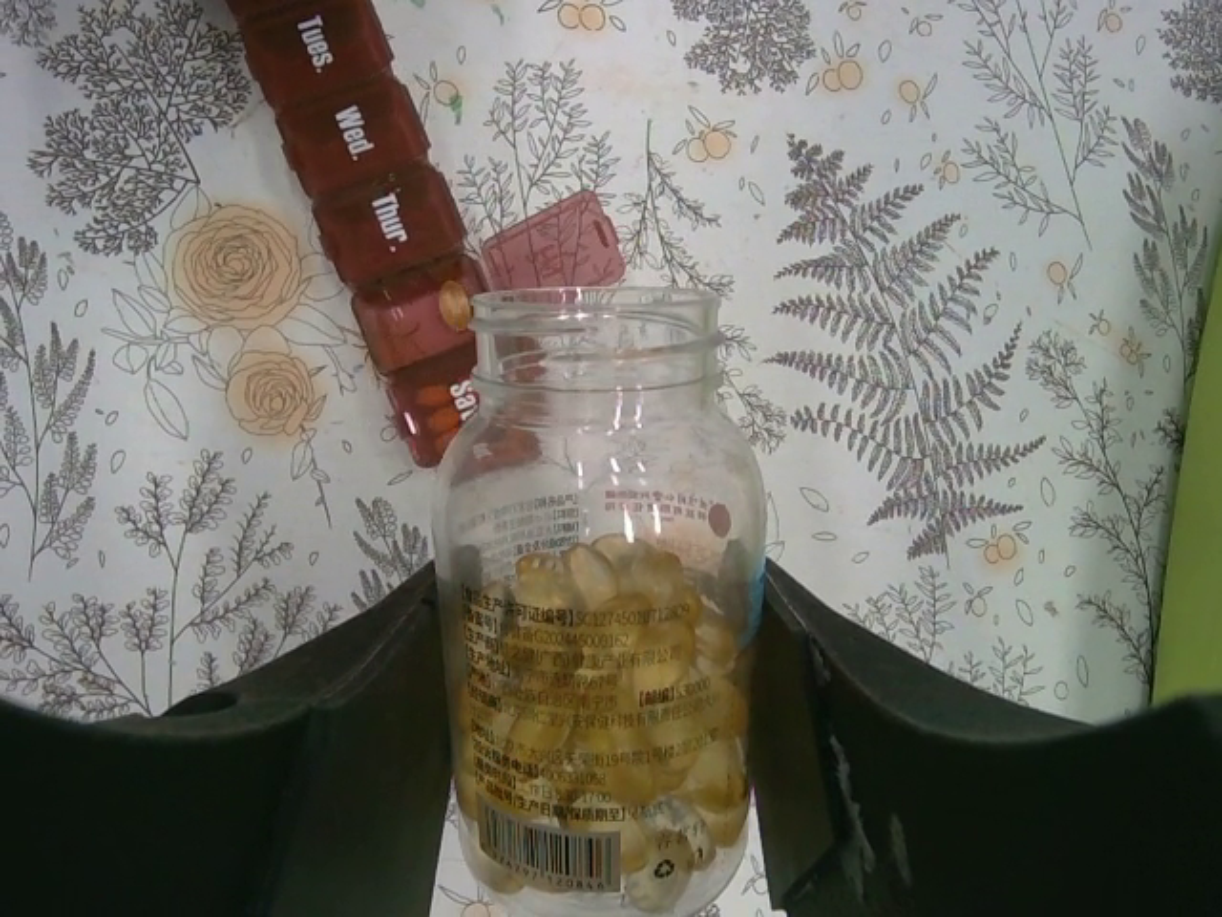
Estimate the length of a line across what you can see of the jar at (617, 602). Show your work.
True size ≈ 4.8 cm
Endpoints: (440, 602), (760, 602)
Apparent size = 760 − 440 = 320 px
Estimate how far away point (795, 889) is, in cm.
9.9
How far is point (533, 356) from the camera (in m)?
0.101
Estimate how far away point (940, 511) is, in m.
0.267
